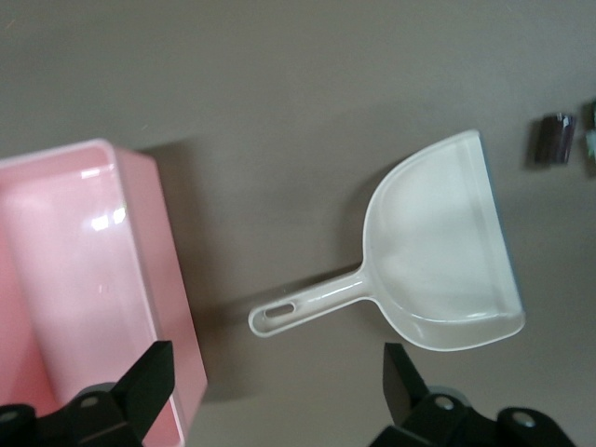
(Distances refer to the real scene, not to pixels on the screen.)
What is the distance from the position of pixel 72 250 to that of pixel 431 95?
0.474 m

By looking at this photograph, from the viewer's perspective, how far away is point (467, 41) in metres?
0.392

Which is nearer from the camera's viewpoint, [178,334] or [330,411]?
[178,334]

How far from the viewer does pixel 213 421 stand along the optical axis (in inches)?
18.55

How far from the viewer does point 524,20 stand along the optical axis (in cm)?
38.6

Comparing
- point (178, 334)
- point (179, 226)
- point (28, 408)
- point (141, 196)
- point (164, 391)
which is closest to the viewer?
point (28, 408)

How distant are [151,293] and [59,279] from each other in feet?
0.620

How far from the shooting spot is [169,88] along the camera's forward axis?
0.420 metres

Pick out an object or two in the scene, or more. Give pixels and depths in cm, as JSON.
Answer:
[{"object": "dark block", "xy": [556, 139], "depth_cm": 39.3}, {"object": "bin", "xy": [88, 279], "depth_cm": 45.8}, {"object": "dustpan", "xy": [447, 251], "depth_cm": 42.0}]

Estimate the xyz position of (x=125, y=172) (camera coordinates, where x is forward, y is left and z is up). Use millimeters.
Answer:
(350, 171, 53)

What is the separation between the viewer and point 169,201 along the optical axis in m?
0.438

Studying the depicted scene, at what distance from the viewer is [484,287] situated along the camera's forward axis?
0.422 metres

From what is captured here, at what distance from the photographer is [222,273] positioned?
44.5 cm

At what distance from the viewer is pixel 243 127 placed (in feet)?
1.377

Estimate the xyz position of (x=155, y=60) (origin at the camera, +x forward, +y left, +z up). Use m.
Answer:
(0.417, 0.170, 0.195)

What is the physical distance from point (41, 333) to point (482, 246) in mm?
569

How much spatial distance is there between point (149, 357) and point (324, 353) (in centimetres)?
34.4

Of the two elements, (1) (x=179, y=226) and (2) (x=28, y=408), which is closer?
(2) (x=28, y=408)
